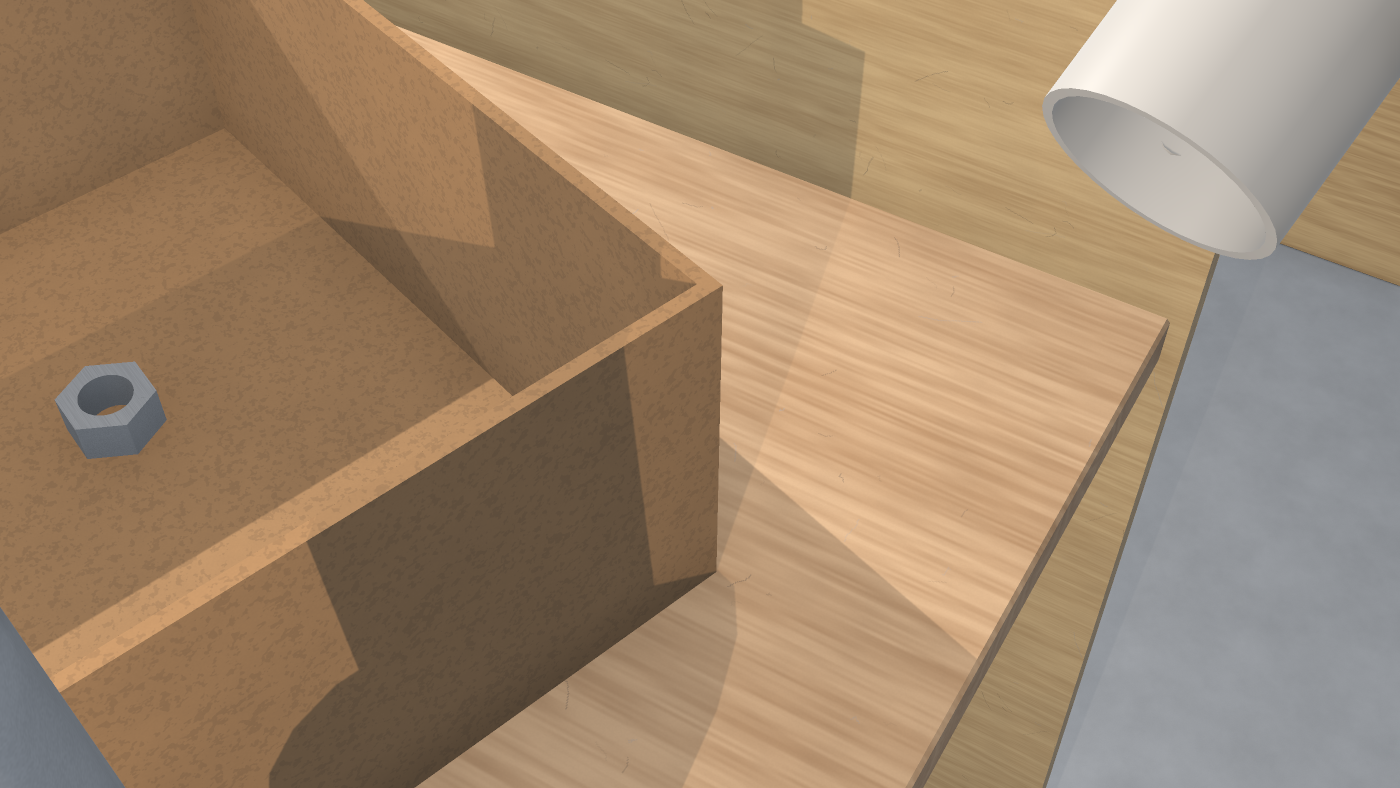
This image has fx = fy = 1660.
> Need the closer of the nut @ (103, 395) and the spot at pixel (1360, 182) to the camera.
nut @ (103, 395)
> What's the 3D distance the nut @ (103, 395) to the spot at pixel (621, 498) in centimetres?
28.2
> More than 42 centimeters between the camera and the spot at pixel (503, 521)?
Yes.
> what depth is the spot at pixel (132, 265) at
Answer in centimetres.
82.7
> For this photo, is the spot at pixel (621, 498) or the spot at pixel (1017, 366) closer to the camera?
spot at pixel (621, 498)
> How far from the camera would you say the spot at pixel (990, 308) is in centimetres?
81.4
